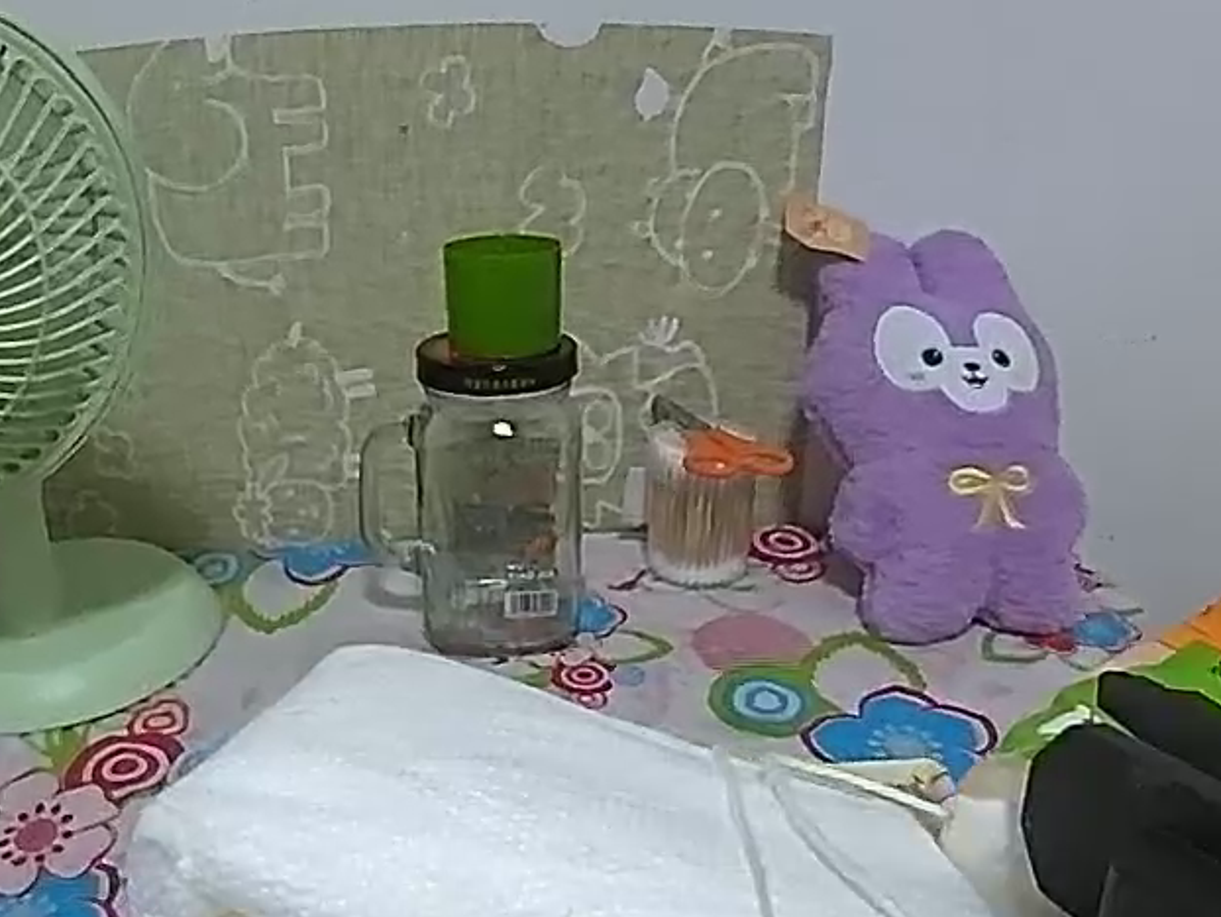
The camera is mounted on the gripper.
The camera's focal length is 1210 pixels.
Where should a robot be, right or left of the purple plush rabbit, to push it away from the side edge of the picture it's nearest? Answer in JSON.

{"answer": "right"}

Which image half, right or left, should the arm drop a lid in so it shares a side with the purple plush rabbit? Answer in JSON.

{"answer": "right"}

